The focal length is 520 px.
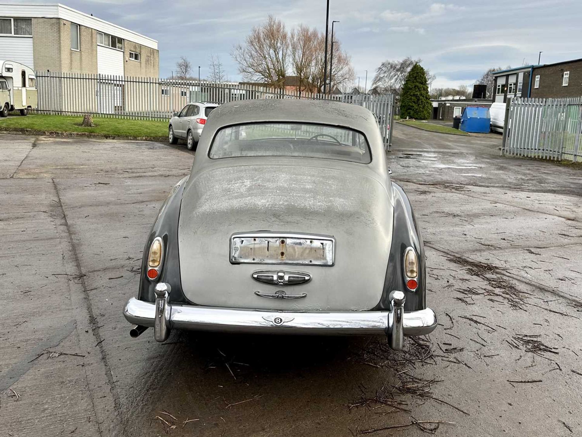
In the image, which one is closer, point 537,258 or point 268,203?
point 268,203

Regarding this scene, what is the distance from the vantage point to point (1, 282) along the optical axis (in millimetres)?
4676

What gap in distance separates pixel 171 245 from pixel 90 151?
46.0 ft

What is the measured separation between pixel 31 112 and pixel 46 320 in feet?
98.2

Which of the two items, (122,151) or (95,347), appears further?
(122,151)

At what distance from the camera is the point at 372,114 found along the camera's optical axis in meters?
4.73

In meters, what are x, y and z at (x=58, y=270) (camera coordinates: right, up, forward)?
(-2.29, -0.51, 5.08)

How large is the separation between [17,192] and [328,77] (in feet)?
163

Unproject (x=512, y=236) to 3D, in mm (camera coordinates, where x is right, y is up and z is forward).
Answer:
(3061, -245, 7141)

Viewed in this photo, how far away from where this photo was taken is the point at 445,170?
15.6 meters

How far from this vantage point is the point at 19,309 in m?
4.11

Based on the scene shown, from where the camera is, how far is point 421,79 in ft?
214

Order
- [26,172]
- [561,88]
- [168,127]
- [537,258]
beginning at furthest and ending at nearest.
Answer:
[561,88], [168,127], [26,172], [537,258]

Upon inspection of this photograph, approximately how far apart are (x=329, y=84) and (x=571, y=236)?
147 ft

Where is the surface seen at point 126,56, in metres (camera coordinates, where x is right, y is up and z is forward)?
(-14.67, 14.42, 46.06)

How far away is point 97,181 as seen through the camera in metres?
10.7

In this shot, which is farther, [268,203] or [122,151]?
[122,151]

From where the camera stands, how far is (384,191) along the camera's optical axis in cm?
362

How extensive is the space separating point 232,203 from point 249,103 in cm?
173

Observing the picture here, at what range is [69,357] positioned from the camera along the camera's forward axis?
3.37 metres

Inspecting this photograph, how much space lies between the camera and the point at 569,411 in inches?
115

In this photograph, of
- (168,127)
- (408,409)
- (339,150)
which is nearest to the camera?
(408,409)

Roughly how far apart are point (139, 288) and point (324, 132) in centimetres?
201
